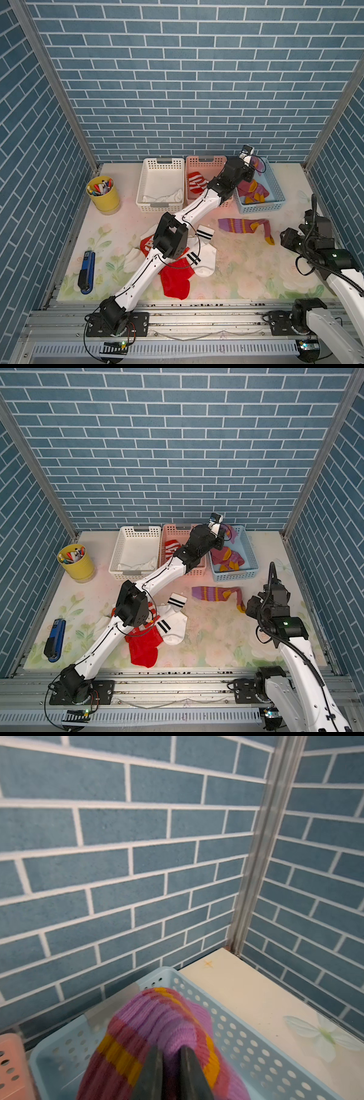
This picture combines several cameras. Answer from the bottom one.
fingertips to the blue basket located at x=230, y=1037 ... 21.6 cm
